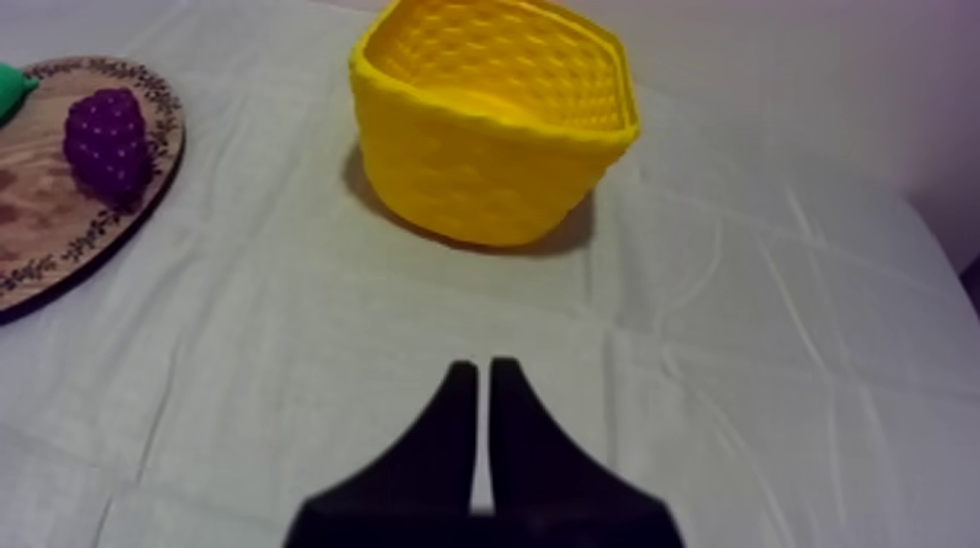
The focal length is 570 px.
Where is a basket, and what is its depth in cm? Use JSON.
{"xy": [489, 124], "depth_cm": 29.2}
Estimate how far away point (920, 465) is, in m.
0.349
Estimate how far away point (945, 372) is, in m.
0.440
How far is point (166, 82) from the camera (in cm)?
41.3
